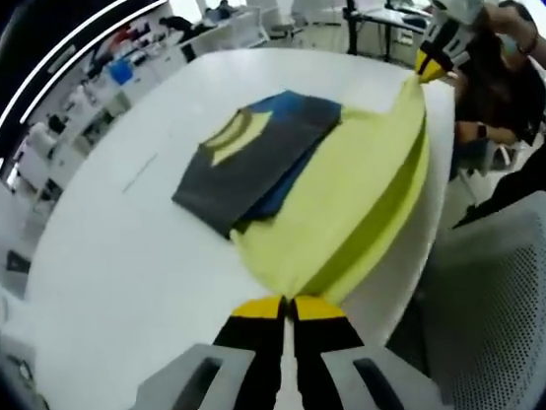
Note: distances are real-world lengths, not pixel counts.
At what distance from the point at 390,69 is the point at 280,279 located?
0.613m

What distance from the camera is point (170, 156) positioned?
0.423 m

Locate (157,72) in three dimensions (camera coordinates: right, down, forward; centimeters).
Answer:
(-127.0, -141.8, 166.5)

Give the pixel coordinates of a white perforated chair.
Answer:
(495,301)

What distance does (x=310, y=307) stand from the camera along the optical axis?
3.76 inches

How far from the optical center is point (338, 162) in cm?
30.1

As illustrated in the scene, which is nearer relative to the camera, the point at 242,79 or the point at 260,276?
the point at 260,276

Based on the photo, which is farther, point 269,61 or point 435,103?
point 269,61

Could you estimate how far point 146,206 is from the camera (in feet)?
1.184

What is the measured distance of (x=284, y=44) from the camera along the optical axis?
280.1 cm

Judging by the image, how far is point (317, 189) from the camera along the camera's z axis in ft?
0.932

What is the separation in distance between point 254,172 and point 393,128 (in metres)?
0.211

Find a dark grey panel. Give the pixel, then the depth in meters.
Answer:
[248,158], 0.345 meters

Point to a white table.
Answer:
(120,271)

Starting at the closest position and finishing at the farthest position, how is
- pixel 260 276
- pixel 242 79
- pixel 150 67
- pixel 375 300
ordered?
pixel 375 300
pixel 260 276
pixel 242 79
pixel 150 67

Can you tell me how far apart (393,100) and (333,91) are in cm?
13.8

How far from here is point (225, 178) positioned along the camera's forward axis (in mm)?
331

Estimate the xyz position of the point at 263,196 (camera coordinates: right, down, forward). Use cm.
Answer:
(-1.3, -1.2, 29.4)

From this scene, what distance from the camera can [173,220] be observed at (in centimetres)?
32.3

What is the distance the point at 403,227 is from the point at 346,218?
5.69 inches
